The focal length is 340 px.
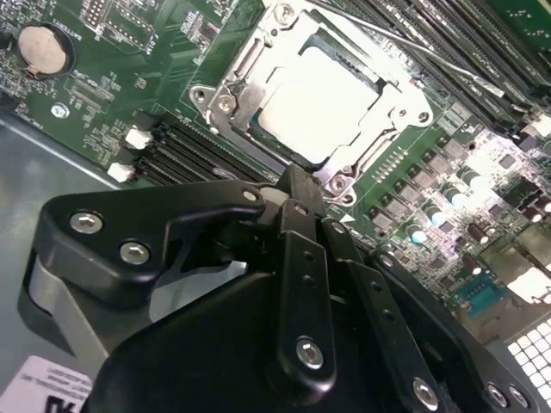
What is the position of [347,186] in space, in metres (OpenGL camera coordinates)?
(0.039, 0.010, -0.182)

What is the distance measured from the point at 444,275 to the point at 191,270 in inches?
7.00

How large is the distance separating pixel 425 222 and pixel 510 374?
12.0cm

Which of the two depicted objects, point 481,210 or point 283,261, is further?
point 481,210

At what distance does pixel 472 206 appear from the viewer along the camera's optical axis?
0.633 feet

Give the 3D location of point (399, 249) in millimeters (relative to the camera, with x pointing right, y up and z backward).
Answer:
(76, -27, -206)

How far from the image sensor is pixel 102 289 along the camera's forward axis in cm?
6.7

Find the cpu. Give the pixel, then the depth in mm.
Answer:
(318, 107), 159 mm

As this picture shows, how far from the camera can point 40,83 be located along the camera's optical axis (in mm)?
163

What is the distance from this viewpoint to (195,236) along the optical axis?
0.096m

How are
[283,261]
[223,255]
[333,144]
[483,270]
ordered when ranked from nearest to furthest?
1. [283,261]
2. [223,255]
3. [333,144]
4. [483,270]

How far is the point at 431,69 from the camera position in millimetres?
156

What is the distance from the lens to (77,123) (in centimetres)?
17.2

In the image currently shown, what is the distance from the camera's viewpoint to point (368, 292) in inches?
3.50

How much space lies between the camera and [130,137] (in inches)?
6.14

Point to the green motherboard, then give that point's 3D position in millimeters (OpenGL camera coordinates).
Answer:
(103, 95), at (-84, 54, -166)

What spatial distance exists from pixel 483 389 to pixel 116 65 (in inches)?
7.19

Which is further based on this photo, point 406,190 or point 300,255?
point 406,190

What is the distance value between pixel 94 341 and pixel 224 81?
126mm
